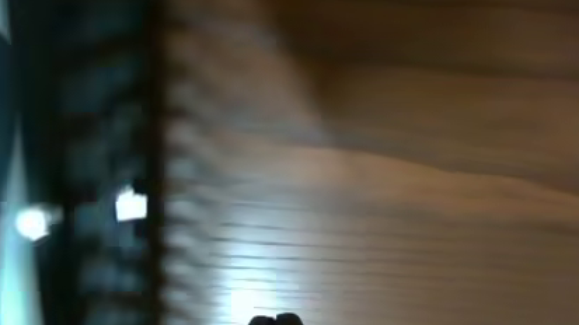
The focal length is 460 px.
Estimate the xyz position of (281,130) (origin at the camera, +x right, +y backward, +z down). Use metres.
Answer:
(-0.003, -0.138, -0.009)

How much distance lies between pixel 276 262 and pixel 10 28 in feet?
0.347

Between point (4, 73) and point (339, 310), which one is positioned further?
point (339, 310)

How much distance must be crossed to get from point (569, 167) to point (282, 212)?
0.296ft

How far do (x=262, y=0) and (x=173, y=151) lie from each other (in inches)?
2.03

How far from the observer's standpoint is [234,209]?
147 mm

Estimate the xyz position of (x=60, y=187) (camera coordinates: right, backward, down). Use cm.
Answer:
(-7.1, -13.9, 0.8)

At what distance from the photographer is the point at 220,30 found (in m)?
0.128

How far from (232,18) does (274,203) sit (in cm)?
5.7

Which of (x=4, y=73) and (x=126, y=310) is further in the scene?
(x=126, y=310)

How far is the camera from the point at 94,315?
0.510ft

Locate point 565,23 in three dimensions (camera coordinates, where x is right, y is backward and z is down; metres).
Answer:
(0.076, -0.129, -0.038)

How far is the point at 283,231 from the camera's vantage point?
14.9 cm

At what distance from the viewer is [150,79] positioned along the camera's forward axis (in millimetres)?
131

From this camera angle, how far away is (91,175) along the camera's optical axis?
139mm

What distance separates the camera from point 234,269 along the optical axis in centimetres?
15.4

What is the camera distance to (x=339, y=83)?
5.24 inches

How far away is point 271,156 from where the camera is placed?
140 millimetres

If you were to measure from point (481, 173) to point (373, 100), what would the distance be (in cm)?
4.2
